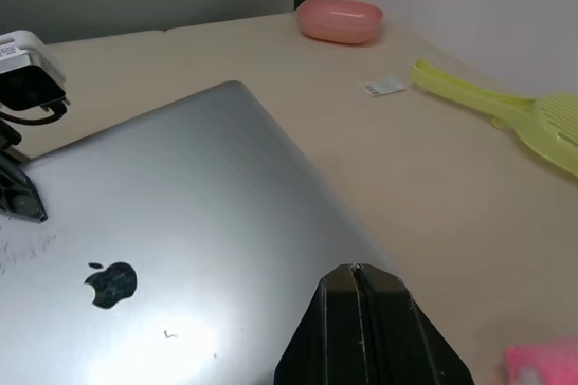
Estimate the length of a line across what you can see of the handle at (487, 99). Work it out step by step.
Actual span ≈ 15.6 cm
Opposite edges: (412, 72), (530, 114)
Apparent span = √((530 − 412)² + (114 − 72)²) = 125 px
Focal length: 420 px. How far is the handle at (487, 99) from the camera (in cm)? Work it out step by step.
Depth = focal length × actual span / apparent span = 420 × 15.6 / 125 = 52.4 cm
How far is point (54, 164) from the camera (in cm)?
27.4
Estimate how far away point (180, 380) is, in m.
0.202
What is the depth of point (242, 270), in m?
0.236
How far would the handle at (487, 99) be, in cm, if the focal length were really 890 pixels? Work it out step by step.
Depth = focal length × actual span / apparent span = 890 × 15.6 / 125 = 111.1 cm
